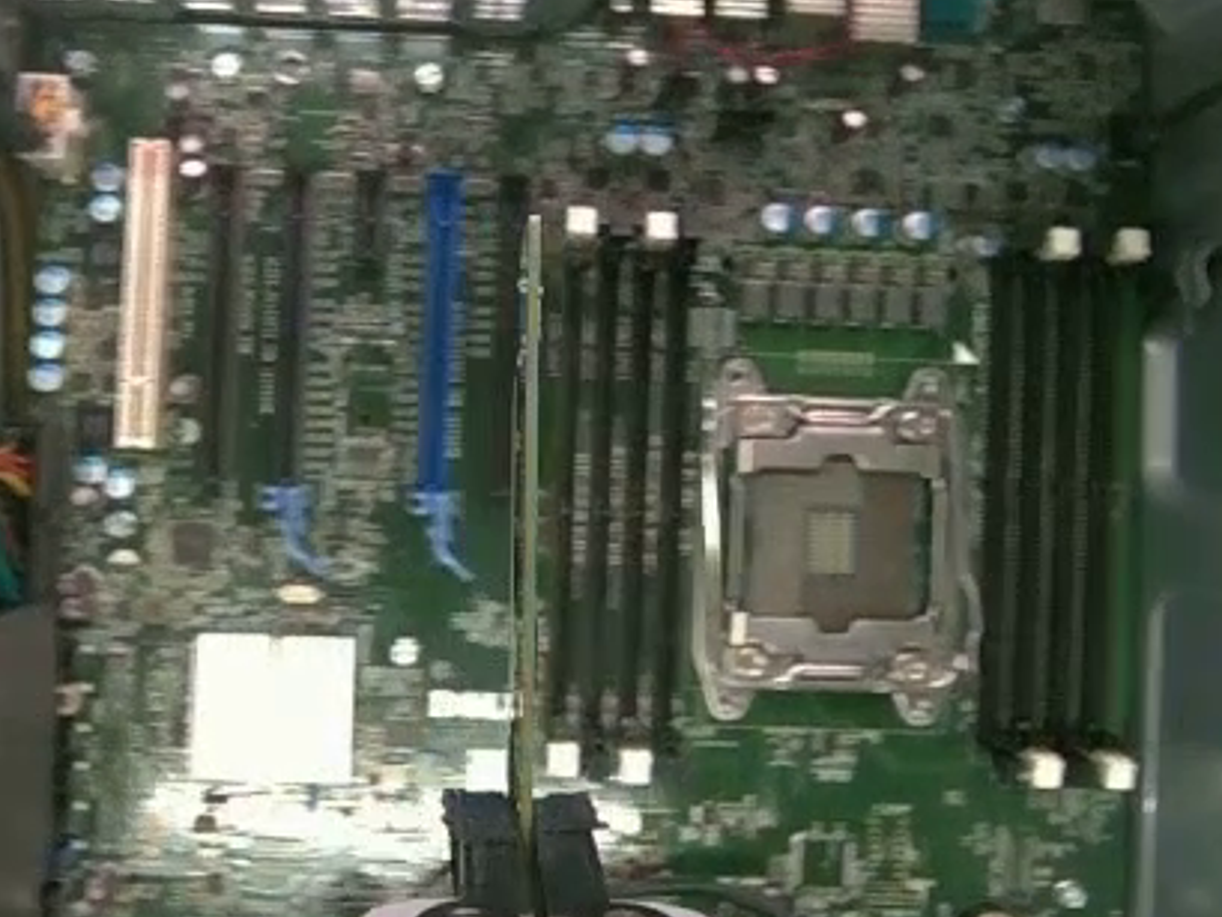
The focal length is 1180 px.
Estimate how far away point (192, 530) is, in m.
0.34
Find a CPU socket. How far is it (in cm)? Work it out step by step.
Position in the image: (829, 503)
Opposite edges: (829, 690), (833, 397)
Apparent size = sqrt((833 - 829)^2 + (690 - 397)^2) = 293 px
Physical size: about 8.3 cm
Depth = focal length * physical size / apparent size = 1180 * 8.3 / 293 = 33.4 cm
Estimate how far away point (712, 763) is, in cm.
33.6
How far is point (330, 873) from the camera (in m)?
0.33
